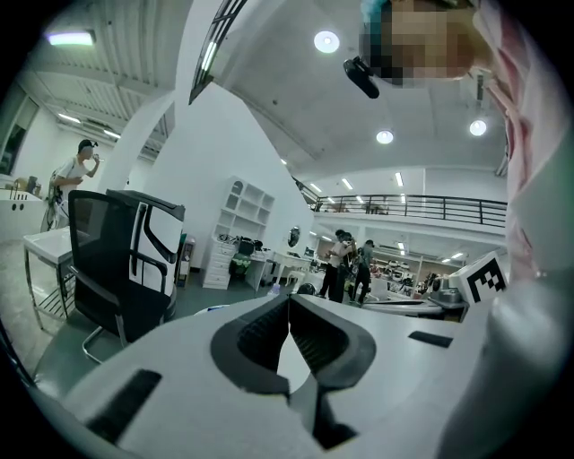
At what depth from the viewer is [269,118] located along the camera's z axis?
4817 millimetres

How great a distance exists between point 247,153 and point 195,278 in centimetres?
247.0

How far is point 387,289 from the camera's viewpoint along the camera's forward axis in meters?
2.205

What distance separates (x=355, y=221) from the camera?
15.088ft

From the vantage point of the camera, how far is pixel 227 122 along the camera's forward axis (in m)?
2.070

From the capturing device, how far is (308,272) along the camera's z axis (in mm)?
3438

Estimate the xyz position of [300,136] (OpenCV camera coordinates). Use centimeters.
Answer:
(69.3, -435.7, 563.9)

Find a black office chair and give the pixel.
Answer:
[126,261]

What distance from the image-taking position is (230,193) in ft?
7.125

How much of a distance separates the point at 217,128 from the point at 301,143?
16.476 ft

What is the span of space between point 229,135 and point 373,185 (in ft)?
22.627

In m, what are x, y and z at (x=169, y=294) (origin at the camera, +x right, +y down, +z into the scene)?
(-1.046, 0.595, 0.920)

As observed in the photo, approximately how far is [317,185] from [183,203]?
6.781 meters

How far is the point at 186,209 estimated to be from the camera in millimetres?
1920

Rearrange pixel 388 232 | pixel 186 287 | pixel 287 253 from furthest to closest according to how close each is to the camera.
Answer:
pixel 388 232 → pixel 287 253 → pixel 186 287

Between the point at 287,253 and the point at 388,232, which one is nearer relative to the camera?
the point at 287,253

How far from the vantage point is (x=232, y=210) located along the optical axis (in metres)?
2.233

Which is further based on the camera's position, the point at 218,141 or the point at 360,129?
the point at 360,129
